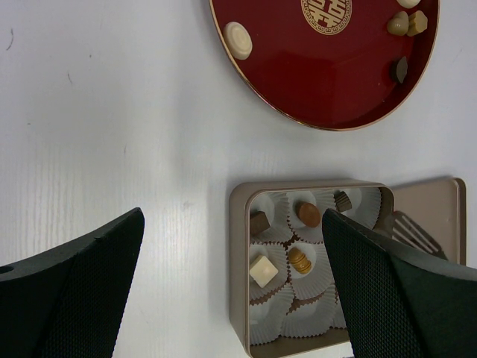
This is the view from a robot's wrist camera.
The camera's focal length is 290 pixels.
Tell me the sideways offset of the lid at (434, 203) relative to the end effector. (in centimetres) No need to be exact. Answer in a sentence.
To be in line with the lid at (434, 203), the fingertips should slide 30 centimetres to the right.
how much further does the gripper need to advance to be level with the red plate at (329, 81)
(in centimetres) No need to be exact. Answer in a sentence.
In the gripper's forward direction, the gap from the tips to the red plate at (329, 81) measures 24 centimetres.
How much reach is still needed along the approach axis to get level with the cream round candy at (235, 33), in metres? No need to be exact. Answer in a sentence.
The forward offset of the cream round candy at (235, 33) from the gripper's fingertips along the tool axis is 0.23 metres.
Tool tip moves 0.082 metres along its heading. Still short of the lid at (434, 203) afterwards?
Yes.
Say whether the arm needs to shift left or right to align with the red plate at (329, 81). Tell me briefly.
The red plate at (329, 81) lies to the gripper's right.
